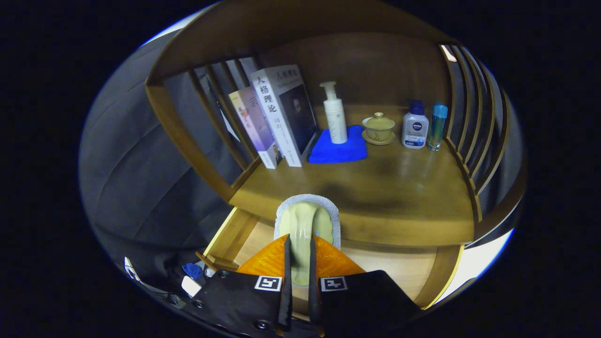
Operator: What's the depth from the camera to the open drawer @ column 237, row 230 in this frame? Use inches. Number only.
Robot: 13.8
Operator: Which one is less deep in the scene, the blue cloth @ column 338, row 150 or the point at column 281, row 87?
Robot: point at column 281, row 87
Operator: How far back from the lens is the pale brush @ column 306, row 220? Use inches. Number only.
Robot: 5.7
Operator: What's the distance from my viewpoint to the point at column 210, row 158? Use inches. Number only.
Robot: 30.3
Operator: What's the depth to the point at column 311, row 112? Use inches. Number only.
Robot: 16.4
